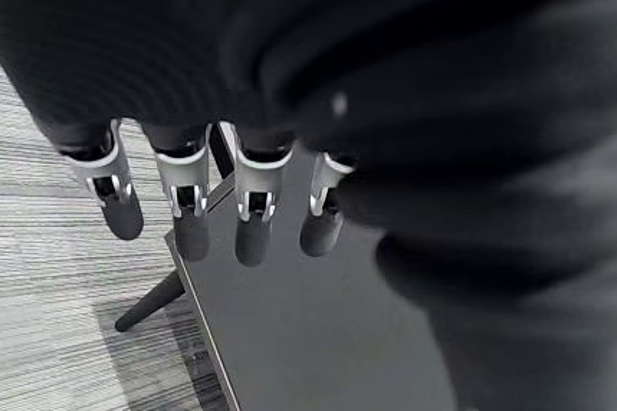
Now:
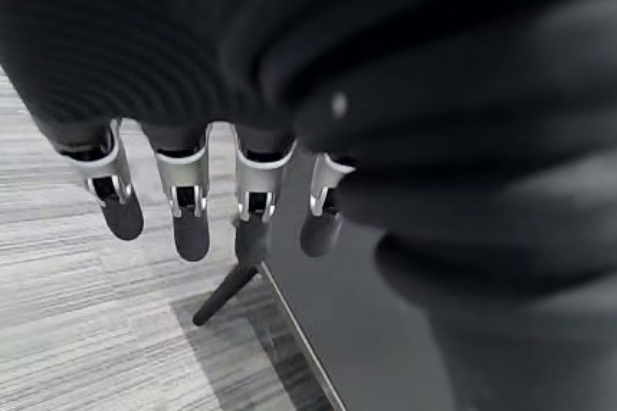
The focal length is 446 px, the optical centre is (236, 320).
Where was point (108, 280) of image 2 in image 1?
[26, 272]
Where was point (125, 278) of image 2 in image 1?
[46, 271]
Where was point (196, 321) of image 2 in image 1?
[118, 326]
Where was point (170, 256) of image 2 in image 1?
[100, 254]
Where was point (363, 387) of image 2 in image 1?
out of view
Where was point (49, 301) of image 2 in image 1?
out of view
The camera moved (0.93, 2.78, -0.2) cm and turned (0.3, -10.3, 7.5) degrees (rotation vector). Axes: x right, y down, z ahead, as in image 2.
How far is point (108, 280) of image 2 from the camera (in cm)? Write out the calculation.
Same point in image 1: (26, 272)
Lens distortion: small
With the camera's turn undone = (26, 272) rotated by (-0.3, 10.3, -7.5) degrees = (113, 298)
Parallax in y = 298 - 280 = 18 px
Pixels from centre = 298 - 320 = -22 px
Depth = (focal length * move down - pixels from centre * move ahead) / parallax = (446 * 2.78 - (-22) * (-0.2)) / 18 = (1239.88 - 4.4) / 18 = 1235.48 / 18 = 68.6 cm
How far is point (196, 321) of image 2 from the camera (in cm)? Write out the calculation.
Same point in image 1: (118, 326)
Lens distortion: small
With the camera's turn undone = (118, 326) rotated by (-0.3, 10.3, -7.5) degrees = (202, 338)
Parallax in y = 338 - 321 = 17 px
Pixels from centre = 338 - 320 = 18 px
Depth = (focal length * move down - pixels from centre * move ahead) / parallax = (446 * 2.78 - 18 * (-0.2)) / 17 = (1239.88 - (-3.6)) / 17 = 1243.48 / 17 = 73.1 cm
